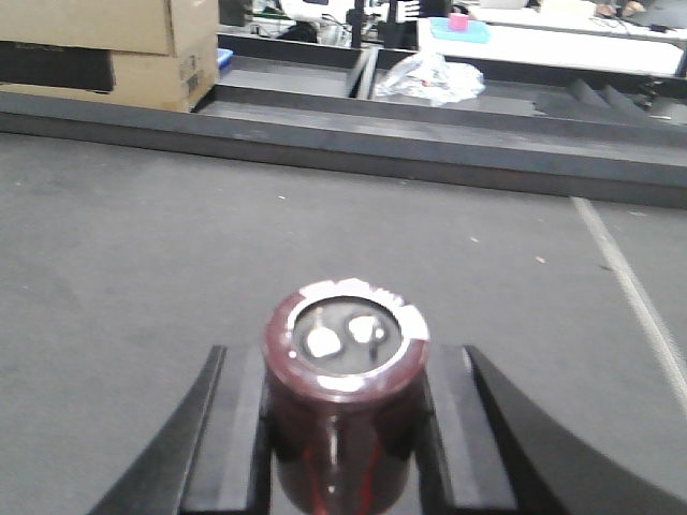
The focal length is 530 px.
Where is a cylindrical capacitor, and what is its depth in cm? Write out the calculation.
Pixel: (345, 348)
Opposite edges: (271, 396), (421, 396)
Size in pixels = 421 - 271 = 150 px
Actual size ≈ 2.7 cm
Distance = focal length · actual size / size in pixels = 530 · 2.7 / 150 = 9.5 cm
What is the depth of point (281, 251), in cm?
73.6
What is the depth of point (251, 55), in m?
1.945
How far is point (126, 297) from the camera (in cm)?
62.5
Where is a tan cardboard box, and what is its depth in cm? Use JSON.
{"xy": [163, 27], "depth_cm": 87.7}
